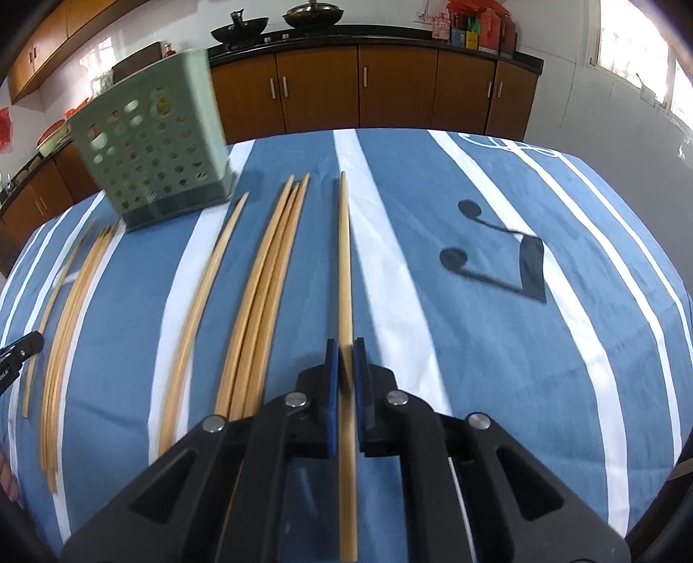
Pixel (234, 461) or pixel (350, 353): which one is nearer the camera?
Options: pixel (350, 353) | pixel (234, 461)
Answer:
pixel (234, 461)
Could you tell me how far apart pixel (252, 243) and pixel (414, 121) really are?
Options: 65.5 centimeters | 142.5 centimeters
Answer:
142.5 centimeters
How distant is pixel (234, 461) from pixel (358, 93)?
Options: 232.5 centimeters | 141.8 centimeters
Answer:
141.8 centimeters
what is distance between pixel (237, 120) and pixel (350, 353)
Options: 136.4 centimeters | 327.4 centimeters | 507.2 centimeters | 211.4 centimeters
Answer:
136.4 centimeters
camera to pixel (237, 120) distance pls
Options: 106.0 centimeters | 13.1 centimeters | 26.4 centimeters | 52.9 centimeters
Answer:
106.0 centimeters
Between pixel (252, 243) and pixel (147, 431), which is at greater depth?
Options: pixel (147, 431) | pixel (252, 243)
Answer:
pixel (252, 243)
